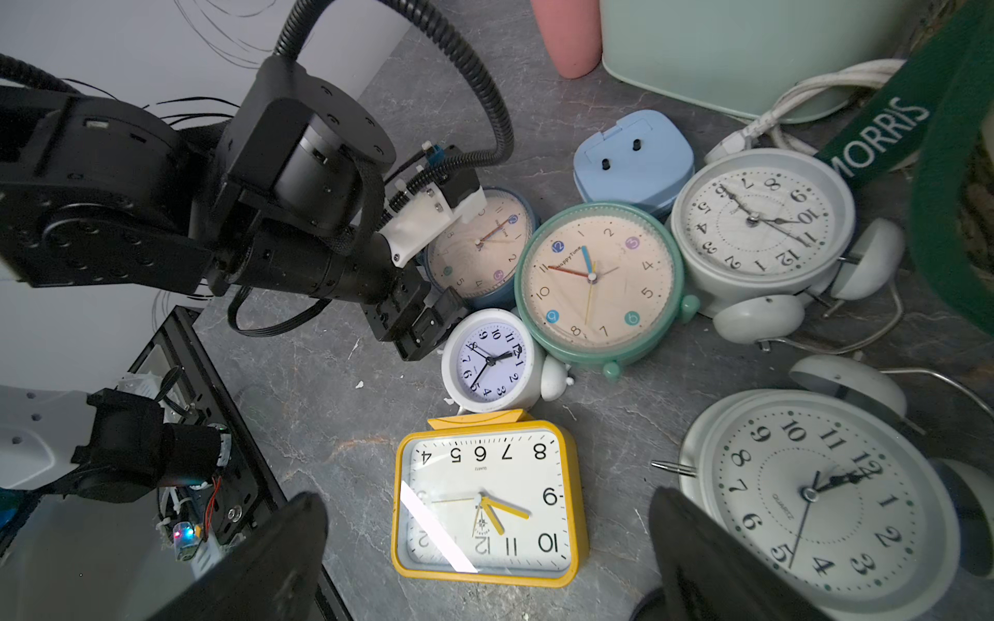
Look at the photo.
the blue alarm clock at <471, 260> separation from fingertips - 10.9 in
